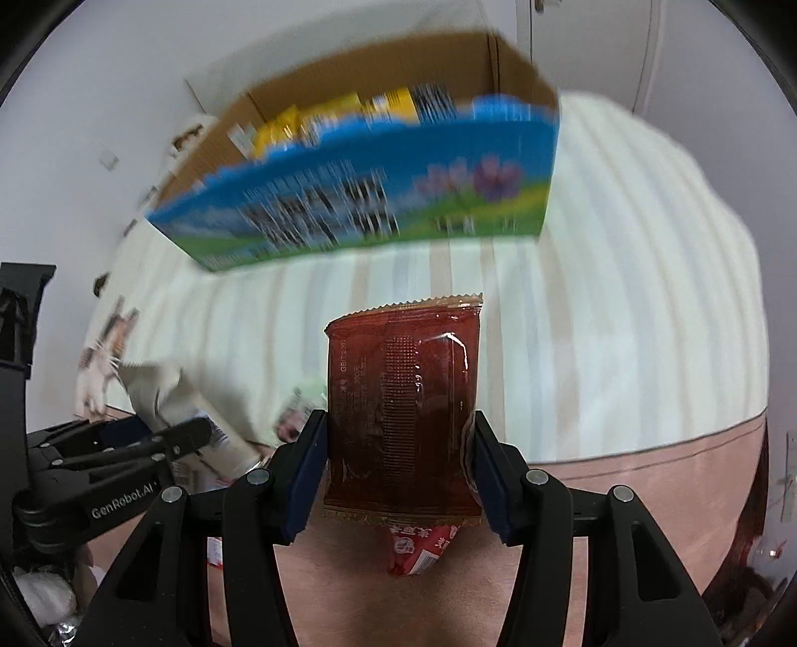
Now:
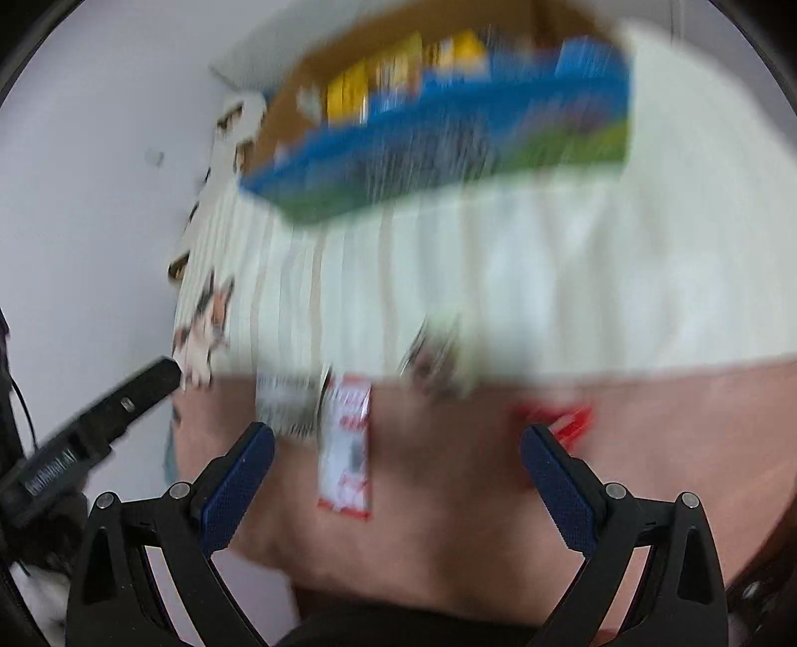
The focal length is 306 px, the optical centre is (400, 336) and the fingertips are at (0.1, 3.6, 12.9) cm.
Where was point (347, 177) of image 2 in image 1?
[245, 220]
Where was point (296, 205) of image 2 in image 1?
[197, 243]
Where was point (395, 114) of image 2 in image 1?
[291, 157]
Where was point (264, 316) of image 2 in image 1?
[156, 355]
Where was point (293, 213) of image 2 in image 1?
[195, 251]
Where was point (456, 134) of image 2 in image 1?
[350, 183]
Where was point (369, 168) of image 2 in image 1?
[264, 212]
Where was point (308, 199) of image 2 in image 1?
[208, 239]
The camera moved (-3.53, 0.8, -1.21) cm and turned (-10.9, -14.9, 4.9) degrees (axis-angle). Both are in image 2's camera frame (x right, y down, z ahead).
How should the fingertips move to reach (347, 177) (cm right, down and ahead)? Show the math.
In image 1: (245, 220)
Lens distortion: too large to triangulate
Estimated depth ≈ 23.1 cm
Right of the camera ≈ -4.4 cm
Down from the camera ≈ -13.5 cm
From the fingertips = (right, down, depth) - fingertips = (-4.4, -13.5, 23.1) - (0.1, 3.6, 12.9) = (-4.5, -17.1, 10.2) cm
Between the fingers? no
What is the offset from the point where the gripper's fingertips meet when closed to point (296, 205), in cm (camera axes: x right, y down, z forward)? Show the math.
In image 1: (197, 243)
Lens distortion: too large to triangulate
Estimated depth ≈ 27.1 cm
Right of the camera ≈ -10.4 cm
Down from the camera ≈ -13.0 cm
From the fingertips = (right, down, depth) - fingertips = (-10.4, -13.0, 27.1) - (0.1, 3.6, 12.9) = (-10.5, -16.6, 14.2) cm
Between the fingers? no
